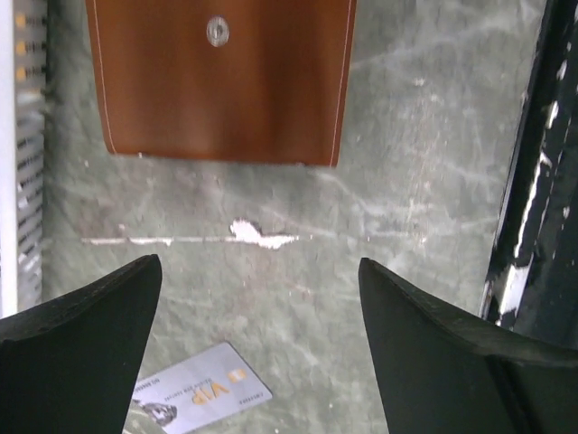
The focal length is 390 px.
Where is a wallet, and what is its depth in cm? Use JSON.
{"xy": [220, 71], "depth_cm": 15.7}
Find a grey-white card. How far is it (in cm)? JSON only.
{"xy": [204, 389], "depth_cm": 25.3}
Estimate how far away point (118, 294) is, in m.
0.110
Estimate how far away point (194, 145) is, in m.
0.170
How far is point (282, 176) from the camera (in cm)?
19.0
